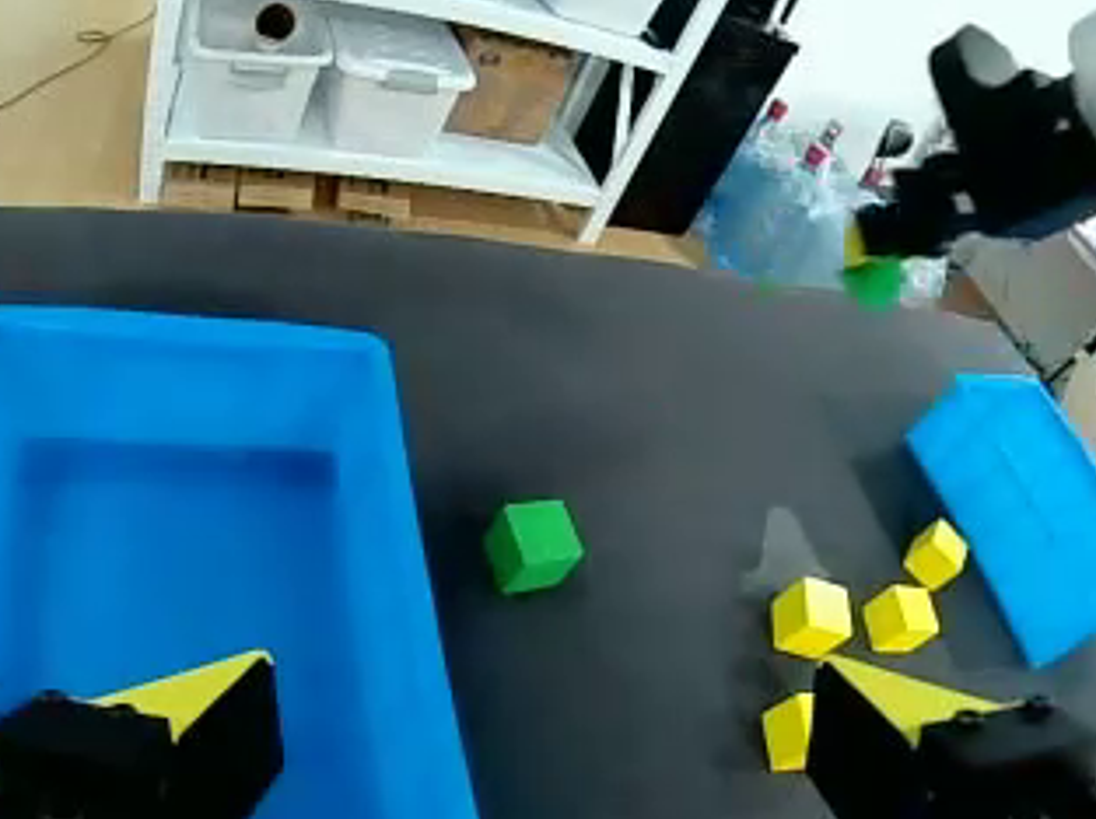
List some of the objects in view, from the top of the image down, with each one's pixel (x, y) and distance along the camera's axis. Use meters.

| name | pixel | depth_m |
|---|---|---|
| white plastic storage bin | [390, 89] | 1.439 |
| cardboard box | [519, 89] | 1.693 |
| white metal shelf | [548, 169] | 1.808 |
| green cube | [530, 544] | 0.312 |
| yellow cube | [936, 554] | 0.422 |
| yellow cube | [810, 617] | 0.341 |
| yellow cube | [901, 617] | 0.368 |
| yellow cube | [786, 726] | 0.306 |

